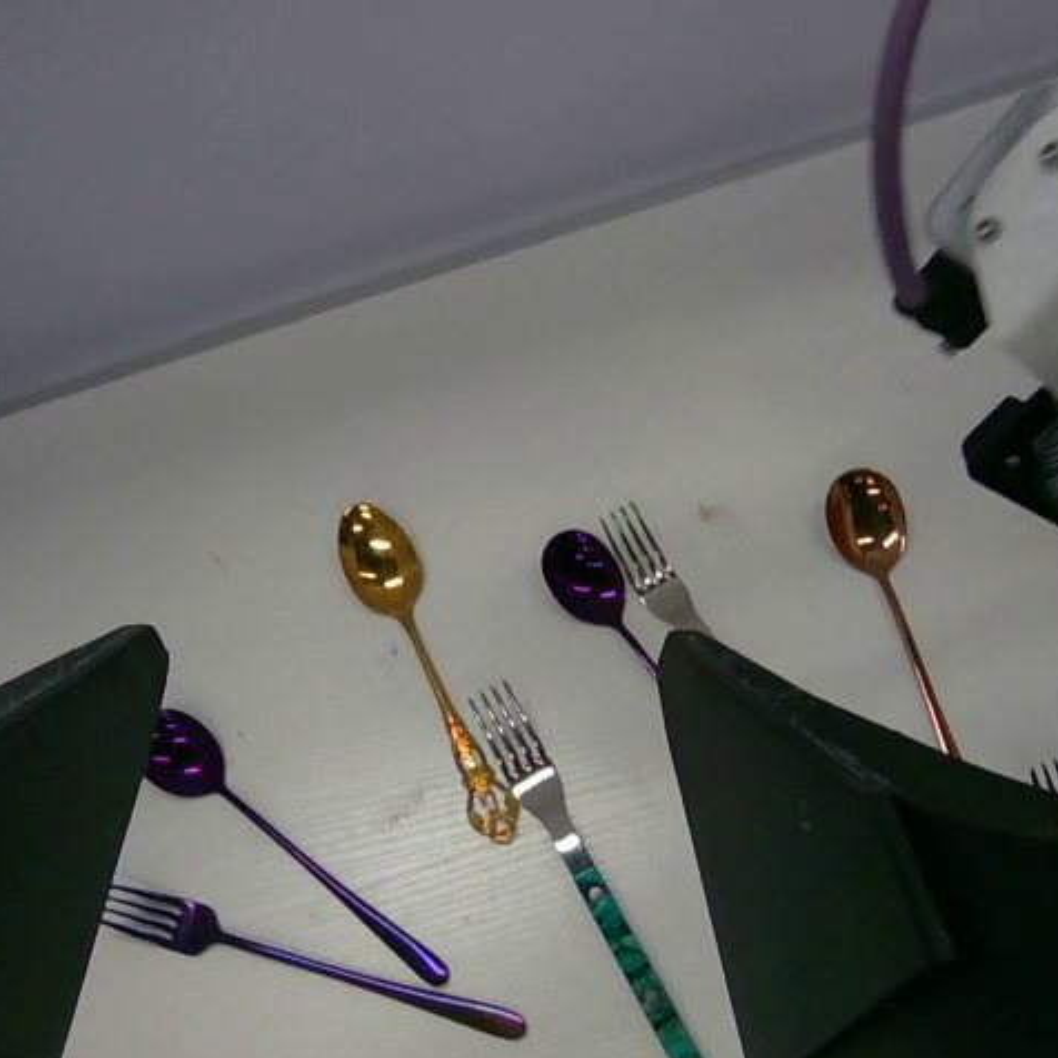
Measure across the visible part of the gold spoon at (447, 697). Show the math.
Physical span ≈ 19.8 cm
Edge pixels: (352, 506), (515, 832)
Span in pixels = √((515 - 352)² + (832 - 506)²) = 364 px
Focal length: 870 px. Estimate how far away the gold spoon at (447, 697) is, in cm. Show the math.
Distance = focal length · physical span / span in pixels = 870 · 19.8 / 364 = 47.3 cm
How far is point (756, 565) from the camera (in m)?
0.462
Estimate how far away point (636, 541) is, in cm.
48.1
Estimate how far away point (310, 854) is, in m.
0.432
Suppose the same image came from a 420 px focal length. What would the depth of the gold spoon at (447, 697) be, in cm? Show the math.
Distance = focal length · physical span / span in pixels = 420 · 19.8 / 364 = 22.8 cm
